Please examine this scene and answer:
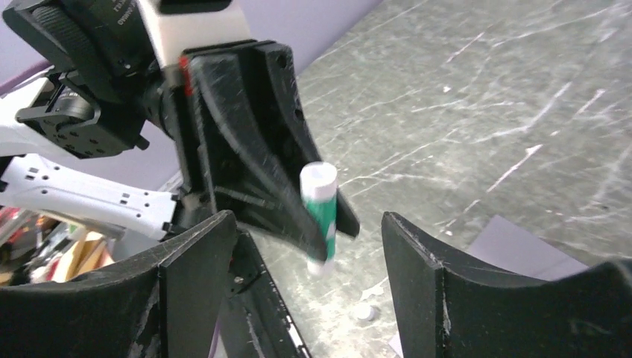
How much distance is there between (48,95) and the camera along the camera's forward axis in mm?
265

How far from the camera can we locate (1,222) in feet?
3.47

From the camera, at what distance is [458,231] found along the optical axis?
438 millimetres

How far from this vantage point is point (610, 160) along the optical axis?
0.40 m

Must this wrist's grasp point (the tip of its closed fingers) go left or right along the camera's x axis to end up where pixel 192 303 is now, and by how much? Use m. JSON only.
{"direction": "left", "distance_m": 0.034}

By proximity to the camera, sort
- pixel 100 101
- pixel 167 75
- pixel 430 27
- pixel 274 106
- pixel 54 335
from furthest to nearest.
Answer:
pixel 430 27
pixel 100 101
pixel 274 106
pixel 167 75
pixel 54 335

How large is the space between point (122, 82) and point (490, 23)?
0.61m

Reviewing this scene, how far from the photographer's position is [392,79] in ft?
2.06

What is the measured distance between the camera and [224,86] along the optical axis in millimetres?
165

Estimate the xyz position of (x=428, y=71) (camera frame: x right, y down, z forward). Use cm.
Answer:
(19.8, -19.5, 59.6)

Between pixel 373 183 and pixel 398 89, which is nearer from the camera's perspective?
pixel 373 183

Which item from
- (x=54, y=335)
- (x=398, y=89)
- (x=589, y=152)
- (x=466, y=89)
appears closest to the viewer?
(x=54, y=335)

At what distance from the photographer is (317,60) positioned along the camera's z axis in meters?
0.76

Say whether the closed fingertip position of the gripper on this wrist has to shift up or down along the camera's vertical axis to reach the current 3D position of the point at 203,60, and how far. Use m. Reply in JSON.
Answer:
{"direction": "up", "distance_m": 0.076}

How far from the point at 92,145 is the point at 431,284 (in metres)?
0.29

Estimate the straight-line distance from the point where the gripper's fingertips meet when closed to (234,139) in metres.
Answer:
0.06

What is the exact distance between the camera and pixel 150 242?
2.354ft

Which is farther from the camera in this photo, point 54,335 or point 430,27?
point 430,27

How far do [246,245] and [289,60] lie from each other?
45.2 cm

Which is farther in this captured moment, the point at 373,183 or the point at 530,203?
the point at 373,183

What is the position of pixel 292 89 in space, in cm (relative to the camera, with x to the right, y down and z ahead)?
(-1.8, -5.4, 19.6)

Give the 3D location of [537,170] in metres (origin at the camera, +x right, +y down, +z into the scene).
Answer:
(0.289, -0.010, 0.430)

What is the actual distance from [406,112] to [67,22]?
0.49m

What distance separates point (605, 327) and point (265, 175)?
15.4 centimetres

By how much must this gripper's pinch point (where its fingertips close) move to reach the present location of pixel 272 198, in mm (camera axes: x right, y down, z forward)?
(-23, -6, 37)

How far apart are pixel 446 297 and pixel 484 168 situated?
1.450ft

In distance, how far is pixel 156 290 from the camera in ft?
0.25
